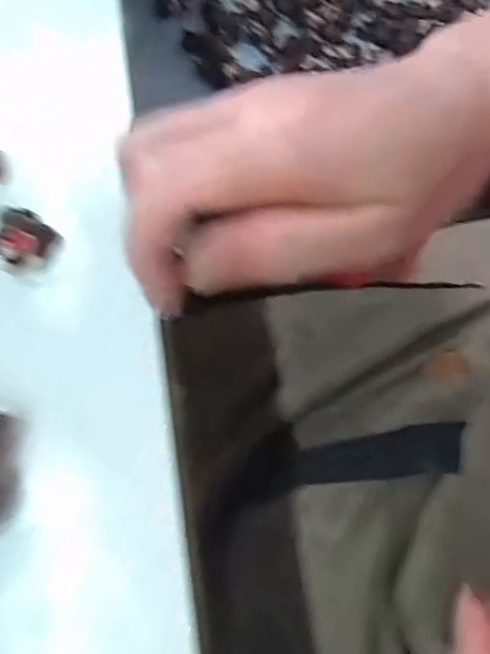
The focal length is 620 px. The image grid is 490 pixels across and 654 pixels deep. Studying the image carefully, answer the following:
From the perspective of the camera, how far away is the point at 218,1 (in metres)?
0.677

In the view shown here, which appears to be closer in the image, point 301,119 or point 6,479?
point 301,119

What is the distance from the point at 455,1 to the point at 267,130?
643 mm

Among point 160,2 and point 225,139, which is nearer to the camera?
point 225,139

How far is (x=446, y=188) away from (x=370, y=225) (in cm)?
2.6

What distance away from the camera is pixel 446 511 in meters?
0.316

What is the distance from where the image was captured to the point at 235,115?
173 millimetres

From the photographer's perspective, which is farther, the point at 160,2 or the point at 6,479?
the point at 160,2

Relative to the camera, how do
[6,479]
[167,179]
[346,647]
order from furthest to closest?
[346,647] → [6,479] → [167,179]

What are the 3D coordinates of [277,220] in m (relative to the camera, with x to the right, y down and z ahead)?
(0.009, -0.030, 0.170)

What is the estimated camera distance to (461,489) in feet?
1.021

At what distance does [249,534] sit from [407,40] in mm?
525

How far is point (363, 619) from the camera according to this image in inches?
12.95

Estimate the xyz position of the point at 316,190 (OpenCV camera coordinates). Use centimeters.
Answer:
(2.0, -3.9, 17.2)

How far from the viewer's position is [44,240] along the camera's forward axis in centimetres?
23.1

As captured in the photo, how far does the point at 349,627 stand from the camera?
32.6 cm

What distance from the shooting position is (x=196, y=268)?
0.546 ft

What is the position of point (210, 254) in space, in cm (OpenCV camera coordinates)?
(-1.0, -2.0, 16.7)

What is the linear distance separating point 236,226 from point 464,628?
13.8 cm

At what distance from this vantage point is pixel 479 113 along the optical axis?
0.188 meters

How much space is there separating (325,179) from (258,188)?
0.020 metres

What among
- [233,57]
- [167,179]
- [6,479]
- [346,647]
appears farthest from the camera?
[233,57]

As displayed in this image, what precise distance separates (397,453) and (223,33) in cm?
52.4
